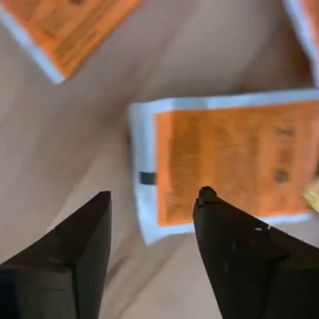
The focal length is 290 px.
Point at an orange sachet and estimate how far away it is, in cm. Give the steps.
Location: (238, 160)
Endpoints: (133, 172), (317, 159)
Size in the image = sqrt((317 - 133)^2 + (172 - 159)^2) = 184 px
Physical size: about 7.7 cm
Depth = focal length * physical size / size in the image = 290 * 7.7 / 184 = 12.1 cm
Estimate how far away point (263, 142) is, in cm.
11.8
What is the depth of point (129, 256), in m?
0.144
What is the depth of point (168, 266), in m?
0.146
